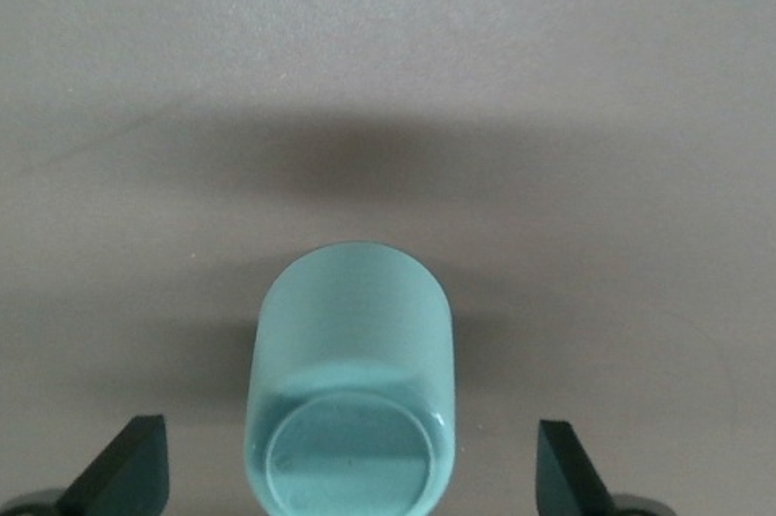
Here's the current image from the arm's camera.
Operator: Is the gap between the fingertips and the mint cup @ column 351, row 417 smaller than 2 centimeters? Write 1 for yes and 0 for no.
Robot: 1
